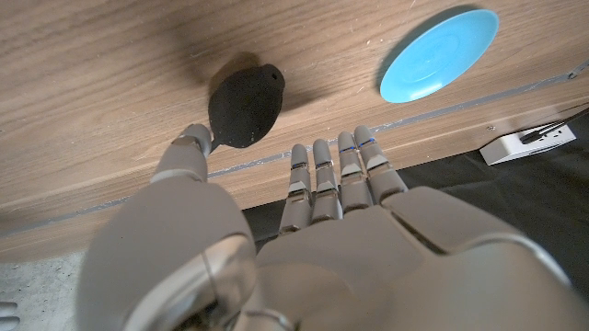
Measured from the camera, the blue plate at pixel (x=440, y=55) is 20cm away.
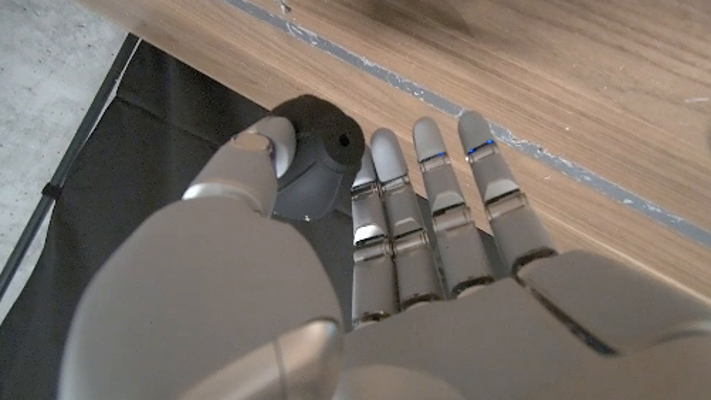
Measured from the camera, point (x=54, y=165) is 76cm away.
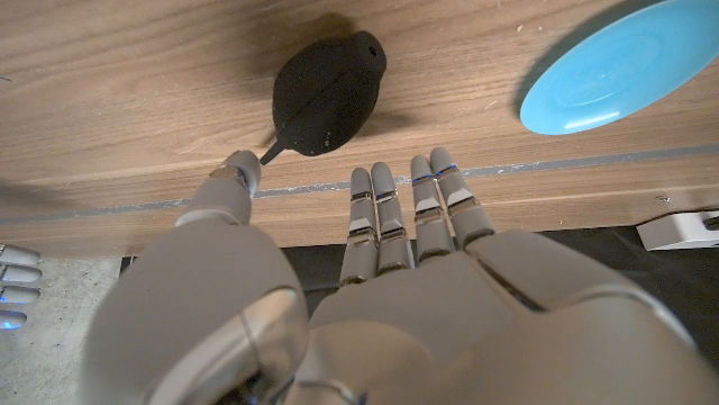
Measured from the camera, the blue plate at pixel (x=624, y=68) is 16cm away.
